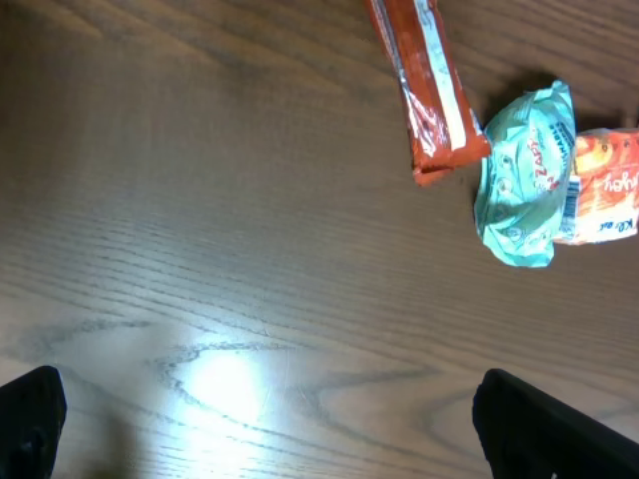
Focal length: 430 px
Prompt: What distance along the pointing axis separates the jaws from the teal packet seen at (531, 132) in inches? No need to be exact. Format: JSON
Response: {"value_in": 8}

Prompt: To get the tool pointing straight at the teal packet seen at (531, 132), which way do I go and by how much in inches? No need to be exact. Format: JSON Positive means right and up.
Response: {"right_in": 6, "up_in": 1}

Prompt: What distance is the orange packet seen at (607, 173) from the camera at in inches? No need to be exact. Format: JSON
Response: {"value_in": 11}

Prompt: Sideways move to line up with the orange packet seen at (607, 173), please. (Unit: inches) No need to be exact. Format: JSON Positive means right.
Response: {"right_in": 9}

